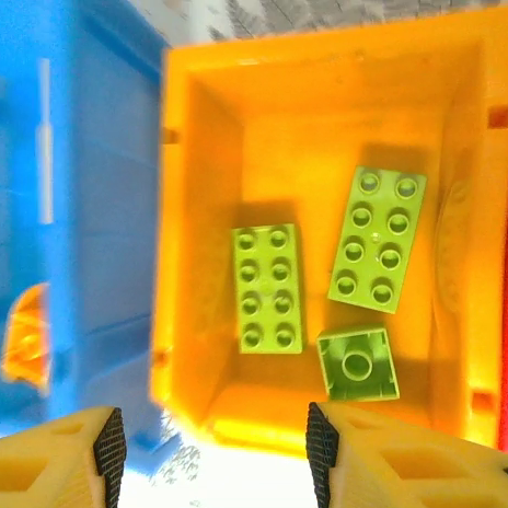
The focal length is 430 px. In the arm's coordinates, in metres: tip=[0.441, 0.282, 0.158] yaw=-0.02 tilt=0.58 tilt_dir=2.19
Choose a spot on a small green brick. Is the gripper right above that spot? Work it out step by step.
Small green brick: pixel (266, 267)
Where the gripper would land: (306, 337)
Offset right in the picture: about -0.019 m
Offset up in the picture: about 0.035 m
Picture right, in the arm's axes = (cos(yaw), sin(yaw)) = (cos(-0.02), sin(-0.02)) = (1.000, -0.020)
Picture up, in the arm's axes = (-sin(yaw), cos(yaw)) = (0.020, 1.000)
Move = offset right * picture right + offset up * picture up = -0.019 * (1.000, -0.020) + 0.035 * (0.020, 1.000) = (-0.018, 0.035) m
New position = tip + move = (0.441, 0.282) + (-0.018, 0.035) = (0.423, 0.317) m
Distance to move = sqrt((-0.018)^2 + 0.035^2) = 0.039 m
Lined up (within 0.02 m)? 0.039 >= 0.02, so no
